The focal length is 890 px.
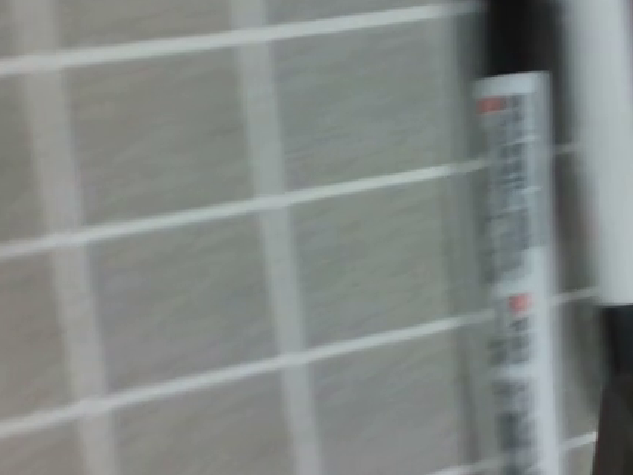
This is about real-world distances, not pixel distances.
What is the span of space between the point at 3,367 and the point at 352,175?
3.68 inches

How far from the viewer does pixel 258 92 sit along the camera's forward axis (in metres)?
0.217

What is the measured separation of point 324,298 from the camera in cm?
22.2

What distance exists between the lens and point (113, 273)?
21.1 centimetres

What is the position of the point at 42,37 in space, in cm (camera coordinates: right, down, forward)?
(-6.2, -4.5, 20.6)

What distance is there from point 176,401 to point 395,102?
0.091 metres

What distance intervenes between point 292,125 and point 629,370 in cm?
10.6

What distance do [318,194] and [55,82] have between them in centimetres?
6.6

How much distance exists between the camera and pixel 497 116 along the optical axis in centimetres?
22.0

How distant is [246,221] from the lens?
21.7cm

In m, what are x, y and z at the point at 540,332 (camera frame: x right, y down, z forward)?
(0.055, 0.023, 0.221)

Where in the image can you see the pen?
(513, 304)

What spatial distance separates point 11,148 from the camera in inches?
8.08

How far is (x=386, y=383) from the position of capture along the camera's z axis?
8.93 inches

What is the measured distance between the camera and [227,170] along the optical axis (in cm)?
21.6
